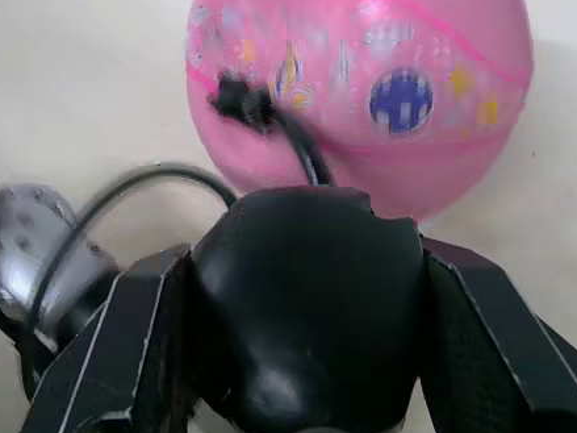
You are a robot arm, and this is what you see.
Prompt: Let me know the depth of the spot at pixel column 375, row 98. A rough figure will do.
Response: 230 millimetres

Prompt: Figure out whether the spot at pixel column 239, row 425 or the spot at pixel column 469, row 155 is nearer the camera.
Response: the spot at pixel column 239, row 425

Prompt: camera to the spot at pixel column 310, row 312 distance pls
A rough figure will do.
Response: 77 millimetres

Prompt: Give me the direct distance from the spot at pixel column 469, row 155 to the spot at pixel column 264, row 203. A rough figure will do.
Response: 201 millimetres

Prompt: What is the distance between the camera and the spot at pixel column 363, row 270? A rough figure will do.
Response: 83 millimetres

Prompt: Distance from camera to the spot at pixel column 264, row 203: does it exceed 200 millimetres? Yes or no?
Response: no

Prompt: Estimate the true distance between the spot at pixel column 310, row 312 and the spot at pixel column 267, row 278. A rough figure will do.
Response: 9 millimetres

